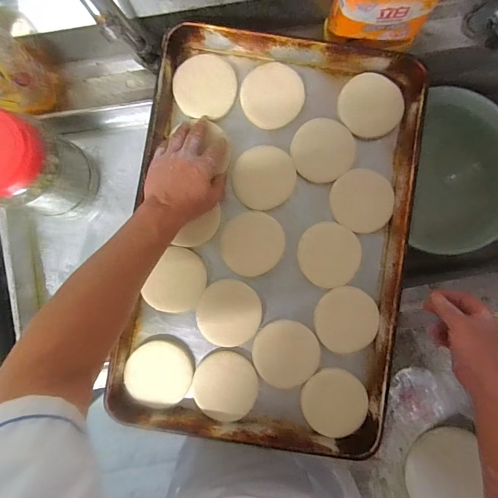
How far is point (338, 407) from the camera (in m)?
0.543
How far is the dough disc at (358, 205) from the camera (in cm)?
55.6
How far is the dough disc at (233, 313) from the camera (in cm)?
54.6
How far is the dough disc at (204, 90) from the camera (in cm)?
55.5
